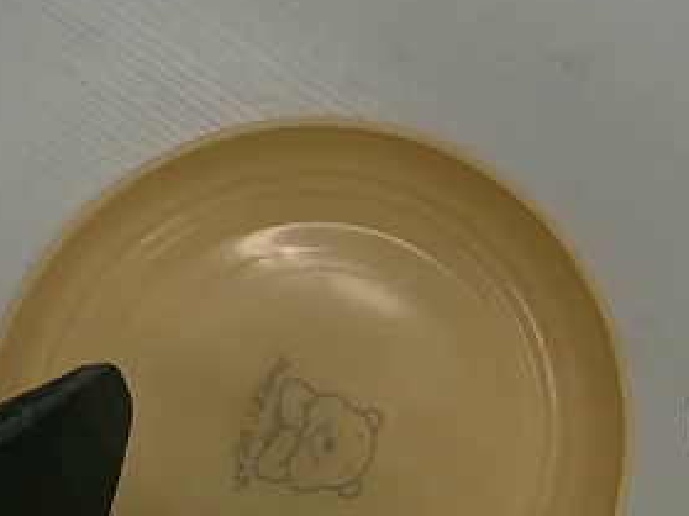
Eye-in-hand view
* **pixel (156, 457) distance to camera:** 11.9 in
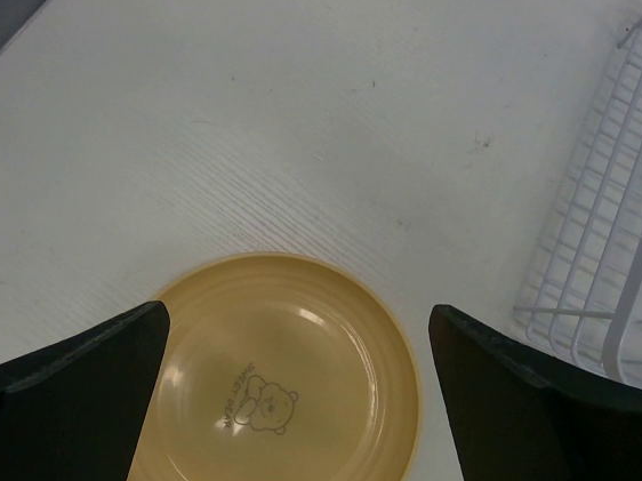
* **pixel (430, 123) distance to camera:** 12.9 in
